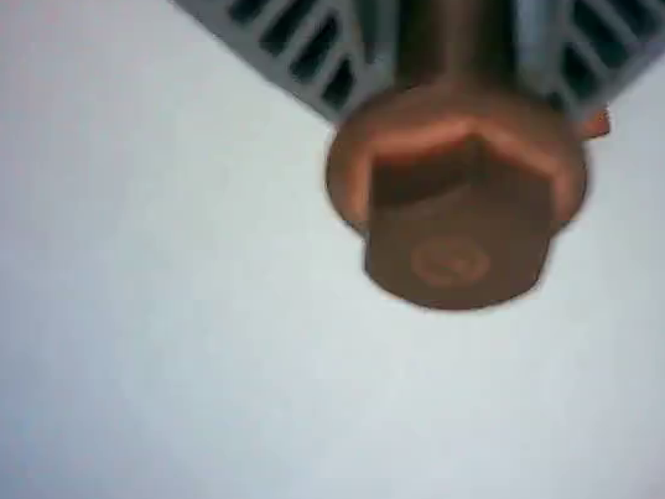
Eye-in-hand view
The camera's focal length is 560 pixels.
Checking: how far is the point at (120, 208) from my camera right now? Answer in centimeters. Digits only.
25.0

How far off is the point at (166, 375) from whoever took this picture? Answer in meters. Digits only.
0.258

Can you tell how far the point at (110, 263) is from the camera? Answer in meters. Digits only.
0.249

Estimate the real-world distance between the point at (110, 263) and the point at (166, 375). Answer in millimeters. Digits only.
58

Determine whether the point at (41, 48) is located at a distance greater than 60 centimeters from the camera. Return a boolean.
false

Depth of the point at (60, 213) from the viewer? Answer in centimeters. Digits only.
24.3

